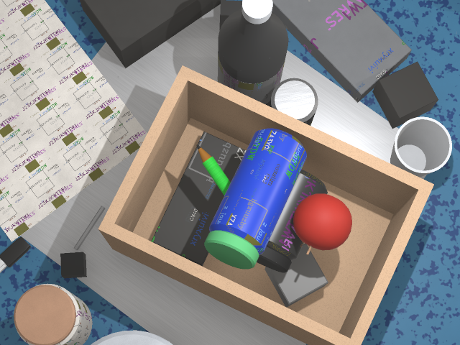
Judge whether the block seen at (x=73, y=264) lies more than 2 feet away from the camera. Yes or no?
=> Yes
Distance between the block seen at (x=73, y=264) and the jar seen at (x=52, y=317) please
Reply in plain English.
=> The jar seen at (x=52, y=317) lies at a distance from the block seen at (x=73, y=264) of about 0.5 feet.
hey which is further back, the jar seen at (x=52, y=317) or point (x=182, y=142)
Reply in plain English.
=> Of the two, the jar seen at (x=52, y=317) and point (x=182, y=142), the farther is point (x=182, y=142).
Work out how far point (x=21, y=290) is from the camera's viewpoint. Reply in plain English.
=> The camera sees point (x=21, y=290) at a depth of 4.3 feet.
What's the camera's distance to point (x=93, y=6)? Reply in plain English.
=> As far as I can tell, point (x=93, y=6) is 4.3 feet from the camera.
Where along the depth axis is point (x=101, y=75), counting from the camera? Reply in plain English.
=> The distance between the lens and point (x=101, y=75) is 4.5 feet.
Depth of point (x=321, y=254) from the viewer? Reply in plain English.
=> From the viewpoint of this photo, point (x=321, y=254) is 4.4 feet away.
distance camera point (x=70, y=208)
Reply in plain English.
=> The distance from the camera to point (x=70, y=208) is 4.4 feet.
